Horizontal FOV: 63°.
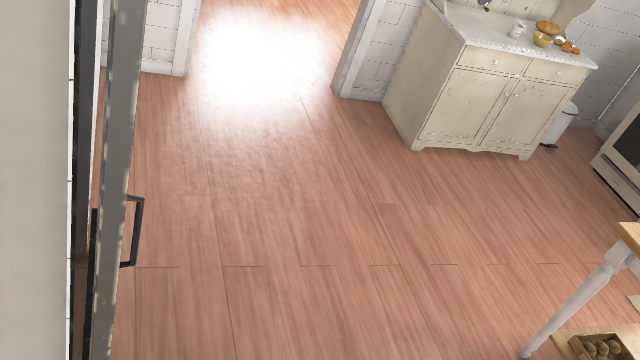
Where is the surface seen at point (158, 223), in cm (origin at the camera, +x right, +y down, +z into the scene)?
(-77.6, 20.9, 251.6)

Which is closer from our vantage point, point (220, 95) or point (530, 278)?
point (530, 278)

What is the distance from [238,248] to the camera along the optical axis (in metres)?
2.551

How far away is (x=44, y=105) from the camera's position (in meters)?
0.593

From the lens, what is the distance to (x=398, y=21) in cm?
370.7

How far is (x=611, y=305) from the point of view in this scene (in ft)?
10.177

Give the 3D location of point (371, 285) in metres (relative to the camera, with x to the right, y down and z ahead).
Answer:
(0.259, 0.531, 2.635)

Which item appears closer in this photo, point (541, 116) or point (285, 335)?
point (285, 335)

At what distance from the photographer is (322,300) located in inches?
97.15

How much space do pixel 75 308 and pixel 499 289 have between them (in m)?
2.135

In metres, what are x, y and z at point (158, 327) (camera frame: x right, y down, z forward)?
(-0.650, 0.594, 2.108)

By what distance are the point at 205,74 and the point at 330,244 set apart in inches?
64.65

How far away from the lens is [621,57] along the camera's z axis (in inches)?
177.65

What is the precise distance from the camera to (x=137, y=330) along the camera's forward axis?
2.071 m

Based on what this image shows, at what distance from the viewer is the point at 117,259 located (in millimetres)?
639

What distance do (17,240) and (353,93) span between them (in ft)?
11.318

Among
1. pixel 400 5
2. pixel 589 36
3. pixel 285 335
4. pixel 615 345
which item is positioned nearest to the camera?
pixel 285 335

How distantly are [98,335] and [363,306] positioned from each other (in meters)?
1.898

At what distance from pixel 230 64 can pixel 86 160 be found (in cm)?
212.1

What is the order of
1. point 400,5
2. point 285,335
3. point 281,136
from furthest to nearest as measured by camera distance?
point 400,5, point 281,136, point 285,335

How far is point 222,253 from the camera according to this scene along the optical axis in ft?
8.193

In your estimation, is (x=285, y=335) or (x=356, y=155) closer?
(x=285, y=335)

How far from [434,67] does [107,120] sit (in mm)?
3215
